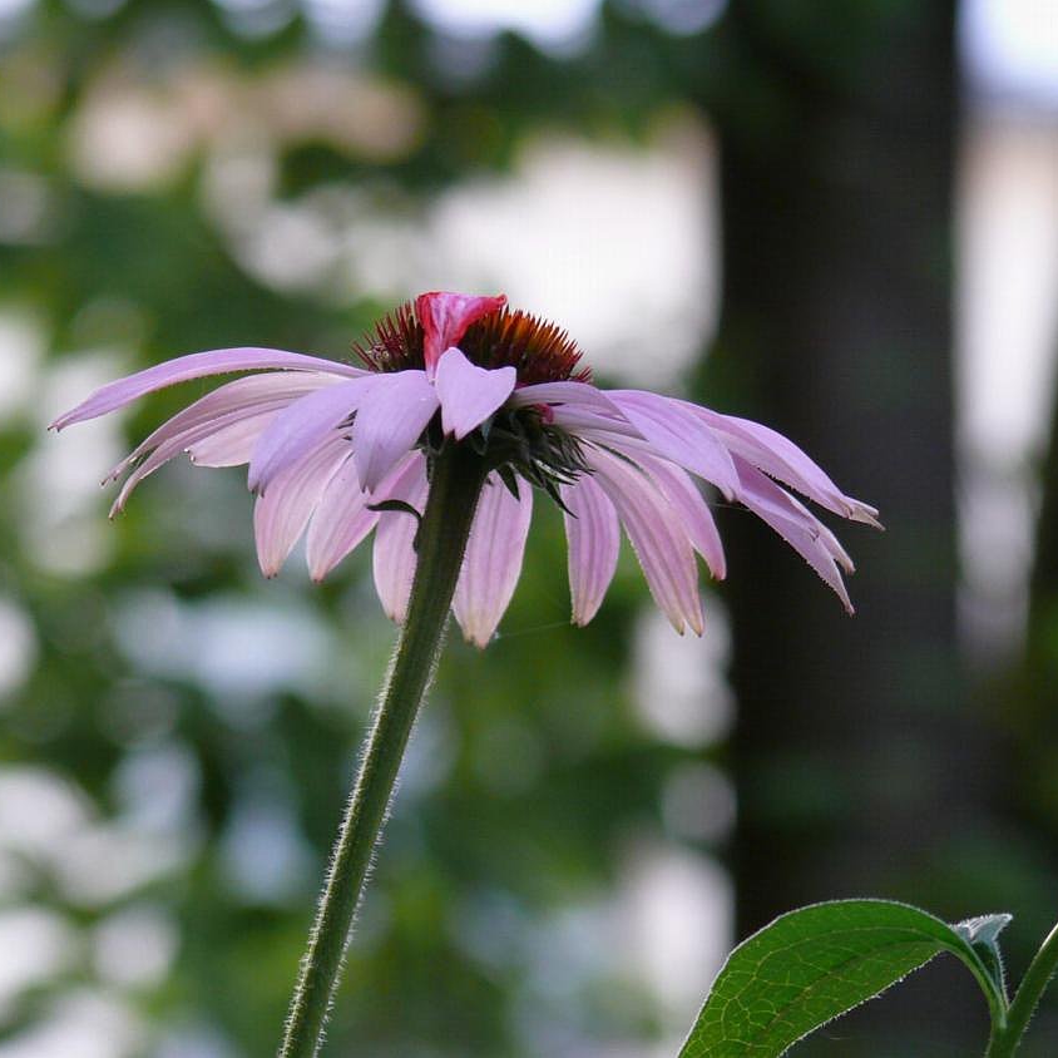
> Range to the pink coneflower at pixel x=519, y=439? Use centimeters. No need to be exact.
28 centimeters.
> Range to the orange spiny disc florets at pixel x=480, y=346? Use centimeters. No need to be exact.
33 centimeters.
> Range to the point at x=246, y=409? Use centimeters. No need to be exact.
28 centimeters.
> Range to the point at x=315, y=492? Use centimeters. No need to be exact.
30 centimeters.
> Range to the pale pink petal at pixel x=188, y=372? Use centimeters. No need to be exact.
26 centimeters.
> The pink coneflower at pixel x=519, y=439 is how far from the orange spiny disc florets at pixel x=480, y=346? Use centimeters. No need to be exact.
4 centimeters.
